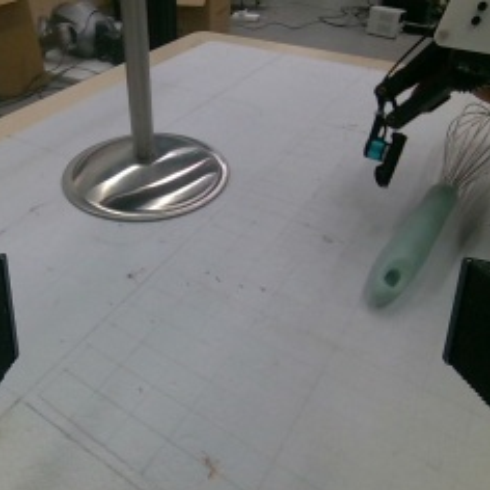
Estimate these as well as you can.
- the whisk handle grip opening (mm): 23
